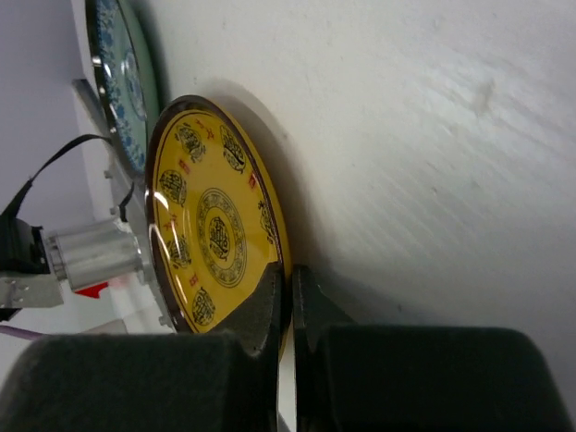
What's the distance to the point at (63, 17) from the camera position, in m?
Answer:
Approx. 0.468 metres.
Work out how far the point at (42, 255) is from the camera's viewpoint. (in m)
Answer:
Approx. 0.335 metres.
I'd like the distance from the camera to the point at (436, 54). (in m)
Answer:
Approx. 0.083 metres.
Is the point at (492, 67) at a shallower depth than the point at (293, 50)? Reply YES or NO.
Answer:
YES.
At what distance from the camera does the point at (435, 151) appear, in m?
Answer:
Approx. 0.090 metres.
Estimate how far the point at (226, 24) lies from the point at (435, 151) in the physical scene. (in m)
Answer:
Approx. 0.110 metres.
Find out if the point at (226, 24) is farther than 0.3 metres from the camera
Reply YES or NO.
Answer:
NO.
distance the point at (63, 17) and the point at (492, 67)
(in m)
Answer:
Approx. 0.563 metres.
